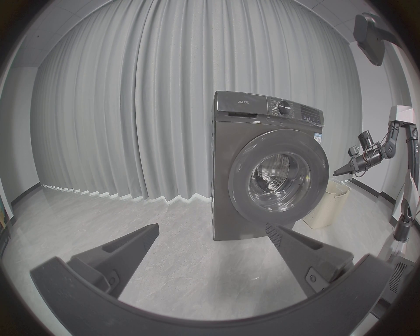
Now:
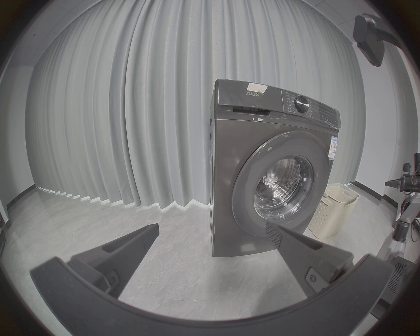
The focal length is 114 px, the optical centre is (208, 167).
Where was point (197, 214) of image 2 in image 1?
[200, 206]
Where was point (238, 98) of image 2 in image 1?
[232, 105]
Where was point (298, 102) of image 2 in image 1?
[280, 106]
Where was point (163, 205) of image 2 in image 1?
[168, 197]
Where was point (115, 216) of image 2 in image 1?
[124, 208]
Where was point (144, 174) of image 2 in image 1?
[152, 170]
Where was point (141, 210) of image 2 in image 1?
[148, 202]
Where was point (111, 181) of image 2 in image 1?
[120, 176]
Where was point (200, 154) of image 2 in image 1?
[202, 151]
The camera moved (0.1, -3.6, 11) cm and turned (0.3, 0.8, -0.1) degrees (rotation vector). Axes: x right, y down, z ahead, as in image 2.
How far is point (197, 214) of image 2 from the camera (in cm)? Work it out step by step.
Match in image 1: (200, 206)
Lens distortion: small
Corrected for the turn = (200, 206) rotated by (-0.3, -0.8, 0.1) degrees = (198, 207)
Shift in y = 207 - 214 = -7 px, too small to triangulate
Depth by eye ≈ 93.1 cm
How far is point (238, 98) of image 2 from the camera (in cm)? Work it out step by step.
Match in image 1: (232, 105)
Lens distortion: too large to triangulate
Depth by eye ≈ 28.8 cm
